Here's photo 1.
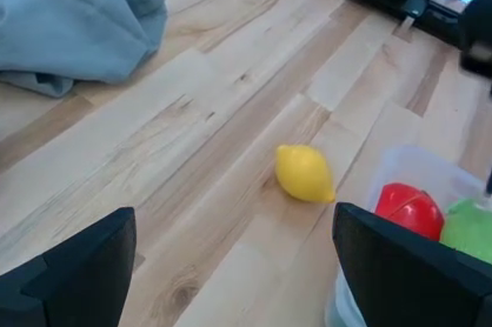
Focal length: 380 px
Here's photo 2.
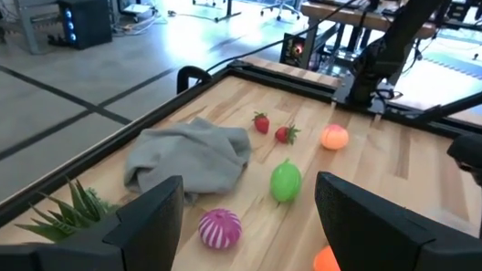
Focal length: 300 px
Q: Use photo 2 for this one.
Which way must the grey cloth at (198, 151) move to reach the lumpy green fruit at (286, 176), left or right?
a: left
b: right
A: b
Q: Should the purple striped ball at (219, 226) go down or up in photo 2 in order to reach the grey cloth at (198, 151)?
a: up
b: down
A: a
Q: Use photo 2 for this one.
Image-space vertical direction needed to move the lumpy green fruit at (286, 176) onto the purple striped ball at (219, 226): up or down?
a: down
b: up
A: a
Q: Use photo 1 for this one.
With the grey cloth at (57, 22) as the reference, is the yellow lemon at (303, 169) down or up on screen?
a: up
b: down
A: b
